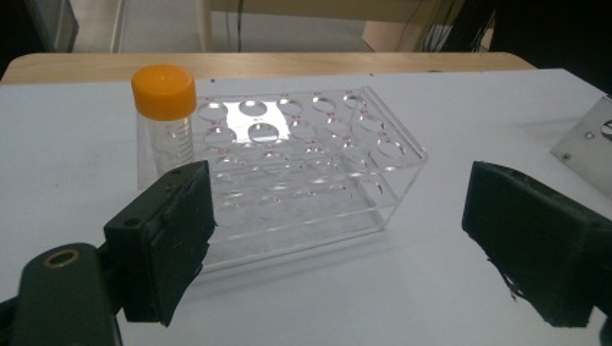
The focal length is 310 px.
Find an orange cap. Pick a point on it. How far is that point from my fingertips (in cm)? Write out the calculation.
Where the fingertips would meet: pixel (333, 178), depth ≈ 11.2 cm
Orange cap: pixel (162, 82), depth ≈ 10.7 cm
Forward = object depth - fingertip depth = 10.7 - 11.2 = -0.5 cm
Right of the fingertips ≈ -5.9 cm
Down from the fingertips ≈ -3.3 cm
Straight-line distance = √(forward² + right² + down²) = √((-0.5)² + (-5.9)² + (-3.3)²) = 6.8 cm
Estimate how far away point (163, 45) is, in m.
1.741
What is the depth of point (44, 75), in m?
0.324
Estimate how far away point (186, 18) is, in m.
2.043
